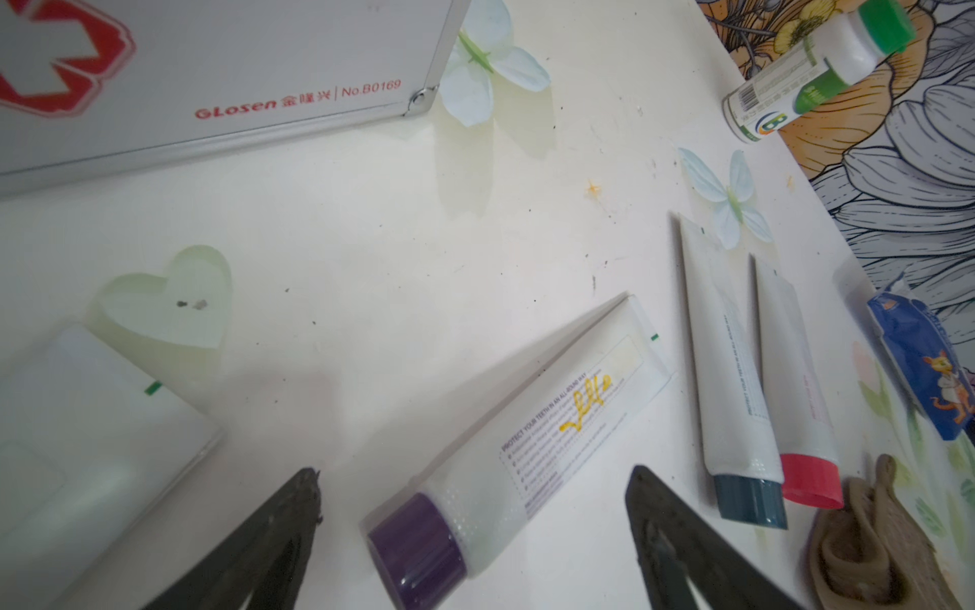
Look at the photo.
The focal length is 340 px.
If we only count the gripper's forward direction, how far is the pink cap at column 811, row 482 from the fingertips? Tell me briefly.

6.4 centimetres along the approach axis.

How far does the arm still need to advance before the fingertips are even with the dark teal cap at column 751, row 501? Tell me briefly.

About 4.4 centimetres, forward only.

Would you say the yellow scribble at column 588, row 406 is left or right of the gripper? Answer in a sentence.

The answer is right.

To get the tool pointing straight at the purple cap at column 418, row 550, which way do I go and by how much? Tell me briefly.

1.8 centimetres left and 2.0 centimetres down, then it's aligned.

How far away does the purple cap at column 418, row 550 sit from the point where this was shot? Tell me briefly.

Close to 10.1 centimetres.

